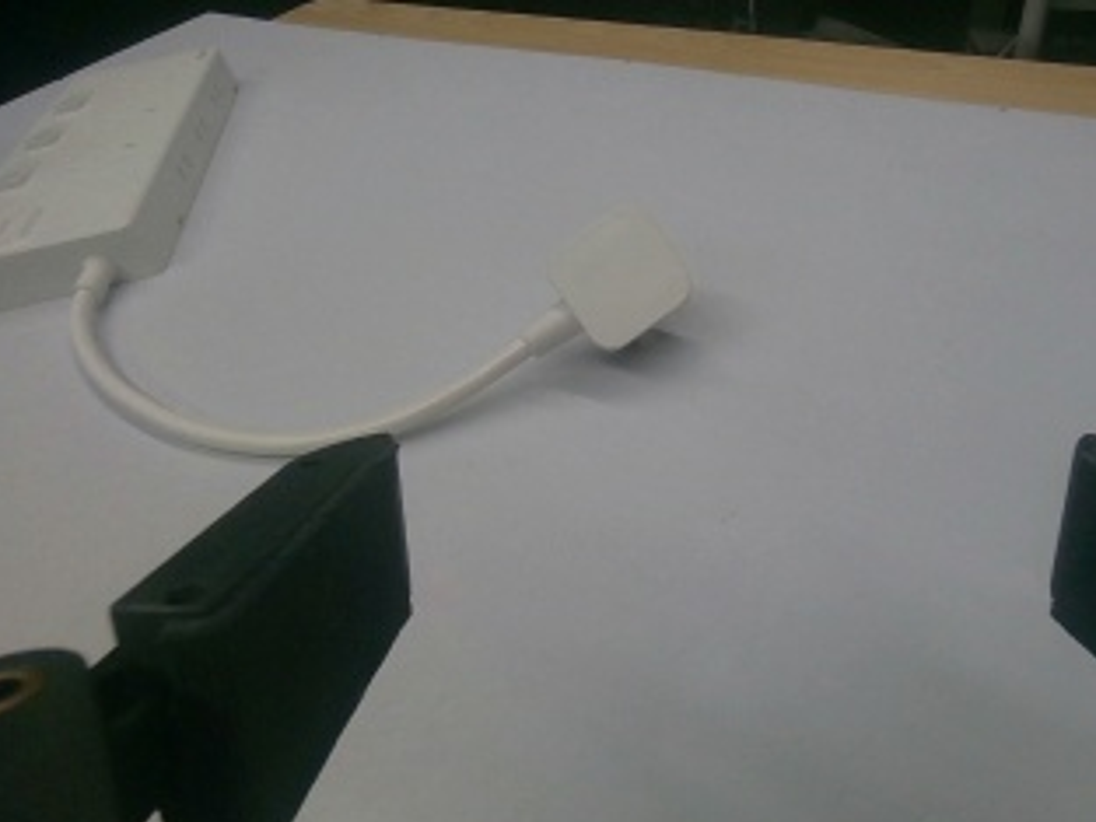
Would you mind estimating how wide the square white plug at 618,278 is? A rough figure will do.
4cm
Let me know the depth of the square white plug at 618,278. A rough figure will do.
24cm
